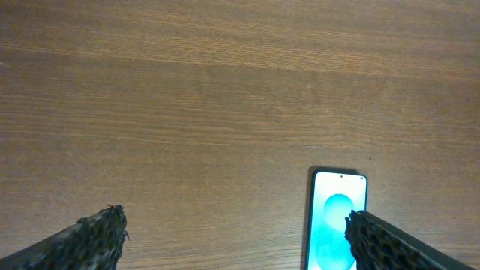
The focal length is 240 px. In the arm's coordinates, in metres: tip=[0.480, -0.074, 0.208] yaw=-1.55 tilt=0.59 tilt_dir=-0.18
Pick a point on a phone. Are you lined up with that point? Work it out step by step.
Phone: at (339, 187)
Spot straight below the gripper: (216, 182)
Offset right in the image ≈ 0.162 m
Offset up in the image ≈ -0.007 m
Image right, in the arm's axes = (cos(yaw), sin(yaw)) = (cos(-1.55), sin(-1.55)) = (0.021, -1.000)
Image up, in the arm's axes = (-sin(yaw), cos(yaw)) = (1.000, 0.021)
Move = offset right × image right + offset up × image up = 0.162 × (0.021, -1.000) + (-0.007) × (1.000, 0.021) = (-0.004, -0.162) m
Goal = tip + move = (0.480, -0.074) + (-0.004, -0.162) = (0.476, -0.236) m
Distance to move = √((-0.004)² + (-0.162)²) = 0.162 m
Lined up (within 0.02 m)? 0.162 ≥ 0.02, so no
